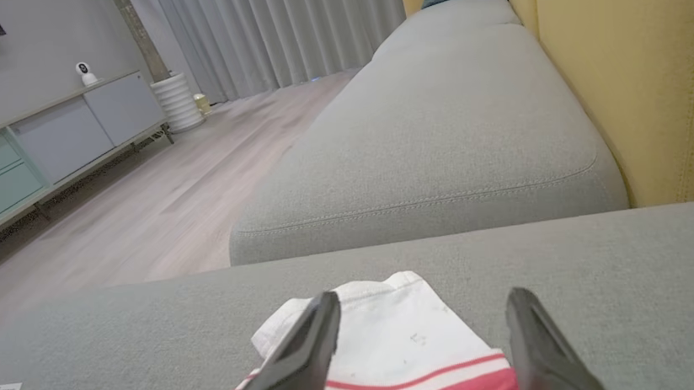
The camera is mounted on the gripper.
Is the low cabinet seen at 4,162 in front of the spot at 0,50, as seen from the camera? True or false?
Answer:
True.
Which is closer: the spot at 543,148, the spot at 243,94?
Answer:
The spot at 543,148.
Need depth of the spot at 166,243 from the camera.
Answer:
1.61 m.
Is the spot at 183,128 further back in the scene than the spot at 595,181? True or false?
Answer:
True.
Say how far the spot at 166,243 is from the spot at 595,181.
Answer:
1.49 m.
